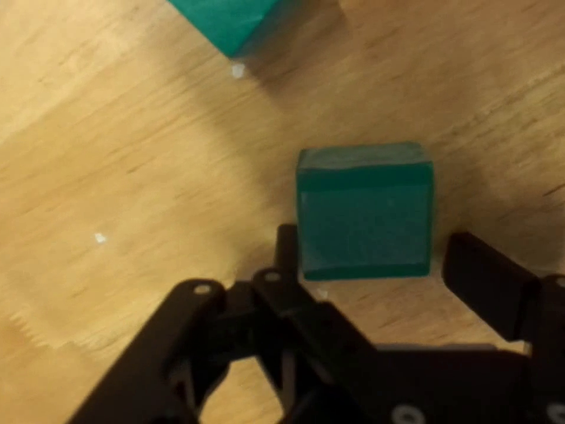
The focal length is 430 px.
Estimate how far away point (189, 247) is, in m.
0.169
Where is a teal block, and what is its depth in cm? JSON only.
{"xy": [365, 184], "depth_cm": 12.5}
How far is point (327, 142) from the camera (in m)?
0.150
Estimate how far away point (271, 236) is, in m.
0.165
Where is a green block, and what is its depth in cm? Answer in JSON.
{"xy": [235, 22], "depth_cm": 10.6}
